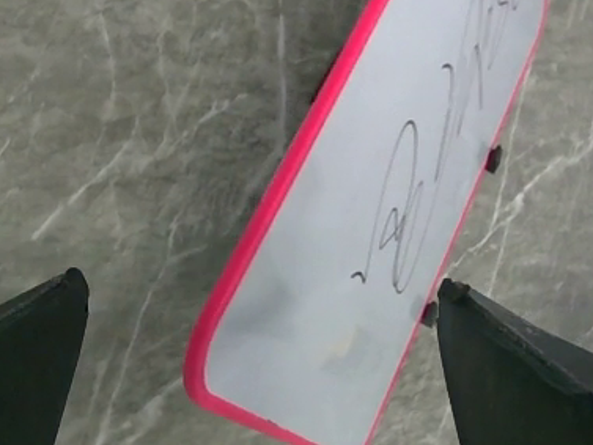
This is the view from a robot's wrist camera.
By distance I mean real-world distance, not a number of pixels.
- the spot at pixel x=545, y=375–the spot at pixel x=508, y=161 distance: 52 centimeters.
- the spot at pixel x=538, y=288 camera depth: 60 centimeters.
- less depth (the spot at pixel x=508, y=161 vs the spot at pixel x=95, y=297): The spot at pixel x=95, y=297.
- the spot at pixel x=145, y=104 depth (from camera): 39 centimeters.
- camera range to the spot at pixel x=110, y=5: 37 centimeters.
